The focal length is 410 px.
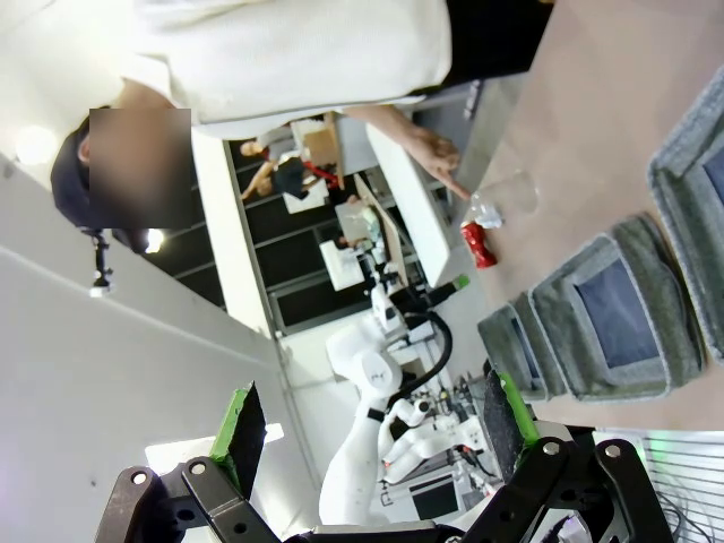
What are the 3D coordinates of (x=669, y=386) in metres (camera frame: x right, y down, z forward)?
(0.360, 0.123, 0.372)

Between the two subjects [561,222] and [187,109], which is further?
[561,222]

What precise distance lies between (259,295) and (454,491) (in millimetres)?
3407

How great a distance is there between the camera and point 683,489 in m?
0.585

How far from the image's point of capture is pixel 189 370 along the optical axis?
2.987 m

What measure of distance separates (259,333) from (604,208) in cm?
493.2

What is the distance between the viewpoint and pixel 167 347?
2.778 m

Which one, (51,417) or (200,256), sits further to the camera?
(200,256)

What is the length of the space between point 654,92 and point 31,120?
15.208 feet

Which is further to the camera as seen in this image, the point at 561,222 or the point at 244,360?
the point at 244,360

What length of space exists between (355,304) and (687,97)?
5.392 m

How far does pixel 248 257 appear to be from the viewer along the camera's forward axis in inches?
205.70

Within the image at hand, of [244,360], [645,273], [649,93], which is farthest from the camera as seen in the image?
[244,360]

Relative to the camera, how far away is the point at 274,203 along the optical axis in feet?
18.257

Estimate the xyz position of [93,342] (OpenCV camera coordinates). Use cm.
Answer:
(-144.9, 34.0, 194.1)

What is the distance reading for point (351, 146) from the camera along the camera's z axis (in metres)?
3.384

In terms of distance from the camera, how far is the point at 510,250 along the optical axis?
0.899 m

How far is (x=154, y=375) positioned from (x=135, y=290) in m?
0.594

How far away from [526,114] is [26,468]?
1990 mm

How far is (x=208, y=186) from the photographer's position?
524.8 centimetres

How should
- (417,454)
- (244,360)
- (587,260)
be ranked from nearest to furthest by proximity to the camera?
(587,260)
(417,454)
(244,360)

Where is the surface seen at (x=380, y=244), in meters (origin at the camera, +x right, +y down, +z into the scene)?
(0.188, -0.288, 3.391)

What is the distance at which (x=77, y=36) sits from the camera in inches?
93.91
